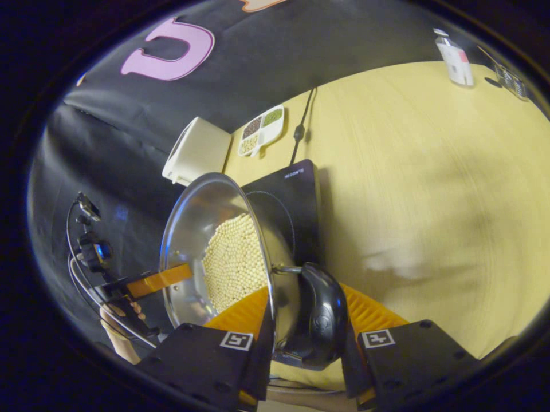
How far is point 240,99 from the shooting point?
356 mm

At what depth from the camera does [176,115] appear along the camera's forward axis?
37.4 centimetres

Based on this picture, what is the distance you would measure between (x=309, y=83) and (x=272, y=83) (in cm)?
7.7

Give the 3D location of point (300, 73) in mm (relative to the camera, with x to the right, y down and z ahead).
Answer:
(36, -306, 276)

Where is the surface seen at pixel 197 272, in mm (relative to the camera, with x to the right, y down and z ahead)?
(-117, 108, 238)

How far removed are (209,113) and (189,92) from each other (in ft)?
0.306

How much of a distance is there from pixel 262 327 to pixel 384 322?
6.3 centimetres

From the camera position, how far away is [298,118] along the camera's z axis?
0.278 m

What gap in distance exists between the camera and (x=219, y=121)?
42.0cm

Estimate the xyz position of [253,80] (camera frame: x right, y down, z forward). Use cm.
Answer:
(-6.0, -30.2, 30.1)

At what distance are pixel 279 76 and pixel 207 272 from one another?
420 millimetres

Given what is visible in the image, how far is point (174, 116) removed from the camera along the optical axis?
1.237 ft

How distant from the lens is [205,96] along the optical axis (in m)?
0.336

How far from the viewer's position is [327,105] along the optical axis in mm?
245

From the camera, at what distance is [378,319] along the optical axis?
0.218 feet

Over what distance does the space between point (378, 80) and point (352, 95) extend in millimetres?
61

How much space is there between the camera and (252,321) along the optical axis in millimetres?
79
